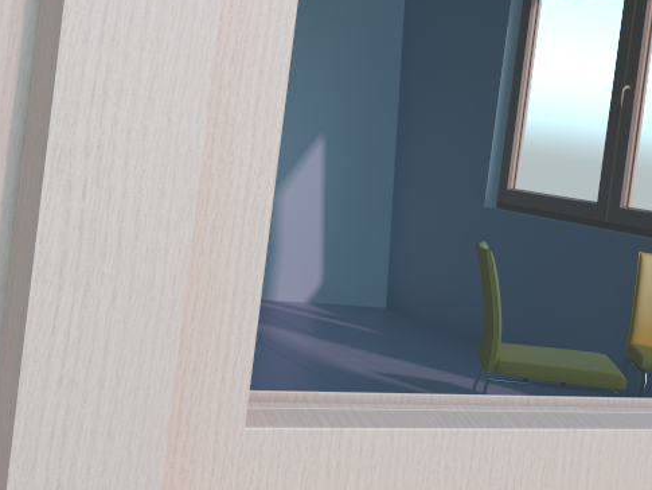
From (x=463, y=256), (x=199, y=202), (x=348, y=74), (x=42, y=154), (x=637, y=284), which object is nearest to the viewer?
(x=42, y=154)

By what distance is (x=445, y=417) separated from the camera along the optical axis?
66 centimetres

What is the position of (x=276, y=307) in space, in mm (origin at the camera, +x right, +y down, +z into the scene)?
(-276, 346, 6676)

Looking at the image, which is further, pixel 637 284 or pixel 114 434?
pixel 637 284

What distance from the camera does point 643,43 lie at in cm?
540

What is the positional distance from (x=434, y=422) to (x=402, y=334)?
566 centimetres

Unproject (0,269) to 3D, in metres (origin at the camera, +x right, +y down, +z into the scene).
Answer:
(-0.14, 0.01, 0.53)

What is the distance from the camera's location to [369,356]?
553cm

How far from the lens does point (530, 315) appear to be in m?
5.93

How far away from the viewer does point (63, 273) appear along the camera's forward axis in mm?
518

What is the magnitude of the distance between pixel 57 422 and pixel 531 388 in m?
4.86

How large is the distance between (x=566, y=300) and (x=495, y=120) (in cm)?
115

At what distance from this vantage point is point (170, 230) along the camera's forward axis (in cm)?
54

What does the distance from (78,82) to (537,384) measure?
3.22 meters

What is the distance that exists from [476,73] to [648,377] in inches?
83.1

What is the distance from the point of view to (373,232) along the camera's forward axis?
23.6ft

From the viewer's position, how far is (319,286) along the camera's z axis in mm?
7047

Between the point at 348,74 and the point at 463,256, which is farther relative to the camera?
the point at 348,74

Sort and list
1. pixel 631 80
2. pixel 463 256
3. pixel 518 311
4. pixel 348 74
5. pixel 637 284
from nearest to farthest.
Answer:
1. pixel 637 284
2. pixel 631 80
3. pixel 518 311
4. pixel 463 256
5. pixel 348 74

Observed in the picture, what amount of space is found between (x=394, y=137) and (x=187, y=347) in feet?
22.1

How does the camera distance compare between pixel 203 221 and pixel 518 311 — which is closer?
pixel 203 221

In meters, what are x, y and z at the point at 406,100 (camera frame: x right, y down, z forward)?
(0.49, -0.88, 7.18)

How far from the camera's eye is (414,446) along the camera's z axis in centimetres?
64
